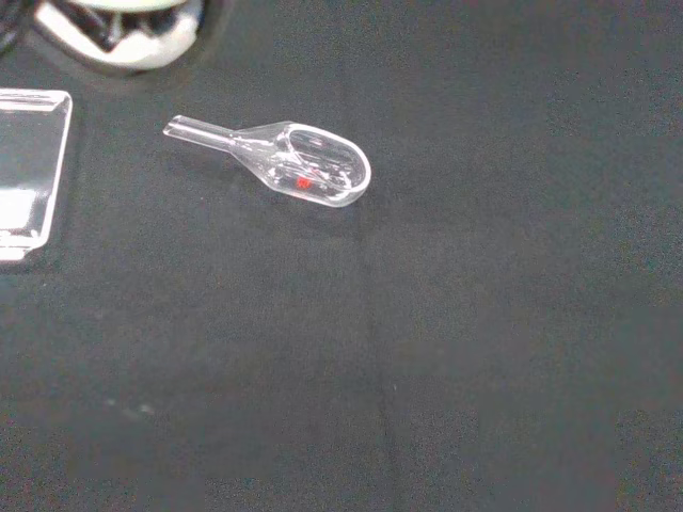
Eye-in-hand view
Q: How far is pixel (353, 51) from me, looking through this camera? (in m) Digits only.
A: 0.409
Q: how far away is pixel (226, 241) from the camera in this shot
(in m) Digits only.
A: 0.317
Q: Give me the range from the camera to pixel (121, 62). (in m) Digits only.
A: 0.370
